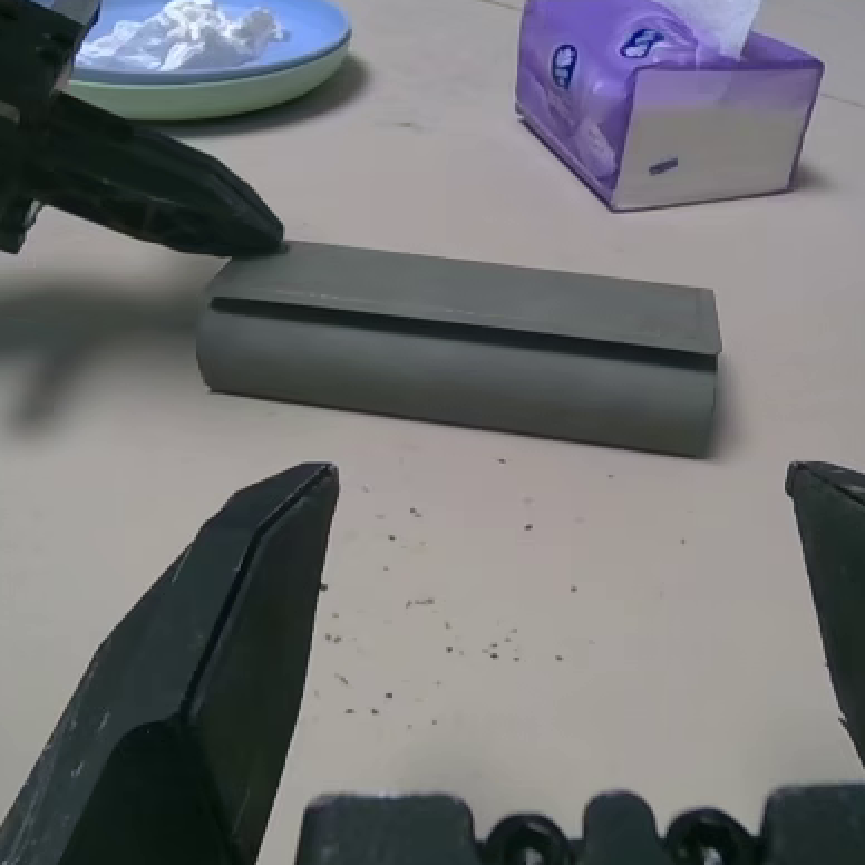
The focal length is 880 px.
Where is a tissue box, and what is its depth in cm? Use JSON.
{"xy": [656, 125], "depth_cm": 37.0}
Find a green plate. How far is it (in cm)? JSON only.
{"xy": [250, 92], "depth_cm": 43.9}
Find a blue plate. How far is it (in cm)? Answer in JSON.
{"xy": [121, 3], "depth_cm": 54.1}
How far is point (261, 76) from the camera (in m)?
0.435
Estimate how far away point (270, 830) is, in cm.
16.1
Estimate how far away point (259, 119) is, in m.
0.455
